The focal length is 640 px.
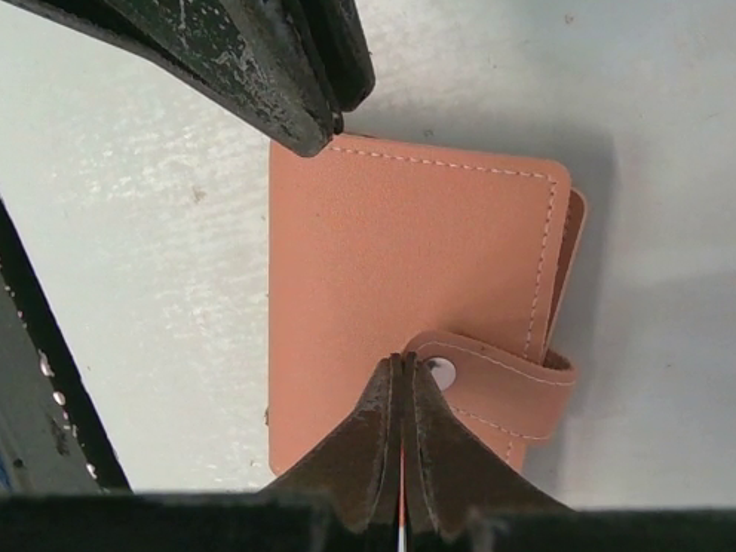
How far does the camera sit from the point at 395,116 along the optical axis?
0.16 m

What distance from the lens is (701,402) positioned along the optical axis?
14.8 cm

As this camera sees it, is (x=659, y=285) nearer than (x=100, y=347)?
Yes

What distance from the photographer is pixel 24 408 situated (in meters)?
0.27

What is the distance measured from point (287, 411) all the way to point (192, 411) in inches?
2.23

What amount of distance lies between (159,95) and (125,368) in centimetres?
10.2

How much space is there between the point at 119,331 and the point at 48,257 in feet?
0.12

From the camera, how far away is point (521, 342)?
0.482ft

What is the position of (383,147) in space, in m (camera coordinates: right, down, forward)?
(0.004, -0.028, 0.143)

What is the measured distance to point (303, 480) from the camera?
80 mm

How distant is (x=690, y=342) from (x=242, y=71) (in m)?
0.12

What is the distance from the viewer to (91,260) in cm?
22.6

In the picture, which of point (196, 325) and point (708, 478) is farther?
point (196, 325)

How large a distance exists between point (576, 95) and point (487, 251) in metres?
0.04

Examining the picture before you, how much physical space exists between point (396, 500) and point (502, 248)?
7.9cm

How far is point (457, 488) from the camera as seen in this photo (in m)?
0.07

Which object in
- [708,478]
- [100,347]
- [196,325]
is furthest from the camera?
[100,347]

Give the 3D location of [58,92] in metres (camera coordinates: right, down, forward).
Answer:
(-0.096, -0.057, 0.206)

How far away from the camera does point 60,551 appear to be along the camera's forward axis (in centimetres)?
3.1

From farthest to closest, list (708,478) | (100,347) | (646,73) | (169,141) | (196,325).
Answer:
(100,347) > (196,325) > (169,141) > (708,478) > (646,73)

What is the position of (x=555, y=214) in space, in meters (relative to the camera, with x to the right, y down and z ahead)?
(0.040, -0.013, 0.134)

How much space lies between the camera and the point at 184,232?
0.20 metres

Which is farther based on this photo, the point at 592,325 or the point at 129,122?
the point at 129,122
